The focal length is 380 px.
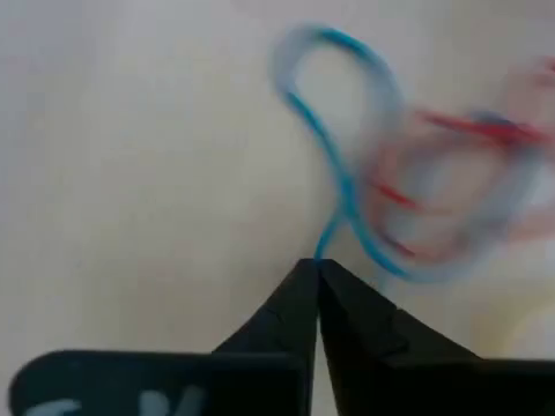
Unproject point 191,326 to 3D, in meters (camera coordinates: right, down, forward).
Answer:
(-0.025, 0.034, 0.108)

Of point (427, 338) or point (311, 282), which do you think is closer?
point (427, 338)

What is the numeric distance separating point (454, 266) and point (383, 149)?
4.0 cm

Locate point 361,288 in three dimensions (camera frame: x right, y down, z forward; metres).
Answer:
(0.019, 0.018, 0.085)

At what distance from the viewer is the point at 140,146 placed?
0.112 metres

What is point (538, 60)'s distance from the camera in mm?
115

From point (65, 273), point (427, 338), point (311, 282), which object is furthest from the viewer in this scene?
point (65, 273)

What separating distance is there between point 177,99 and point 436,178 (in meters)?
0.081

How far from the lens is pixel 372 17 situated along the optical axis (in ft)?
0.380

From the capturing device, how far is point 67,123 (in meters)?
0.113

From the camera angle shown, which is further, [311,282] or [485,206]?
[485,206]

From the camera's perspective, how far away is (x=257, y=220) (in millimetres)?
110

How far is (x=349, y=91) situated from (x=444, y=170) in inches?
1.45

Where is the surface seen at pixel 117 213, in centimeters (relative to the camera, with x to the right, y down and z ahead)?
(-4.8, 0.2, 11.0)

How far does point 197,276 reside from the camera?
10.9 centimetres

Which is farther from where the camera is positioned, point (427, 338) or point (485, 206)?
point (485, 206)

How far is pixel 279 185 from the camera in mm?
111

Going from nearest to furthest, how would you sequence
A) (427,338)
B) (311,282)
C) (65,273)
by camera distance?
1. (427,338)
2. (311,282)
3. (65,273)

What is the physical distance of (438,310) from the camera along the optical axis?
109mm

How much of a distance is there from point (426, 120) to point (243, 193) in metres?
0.059

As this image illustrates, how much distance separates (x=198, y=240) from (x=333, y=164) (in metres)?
0.046

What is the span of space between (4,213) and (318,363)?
0.340 feet

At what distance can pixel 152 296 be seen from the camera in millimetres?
108
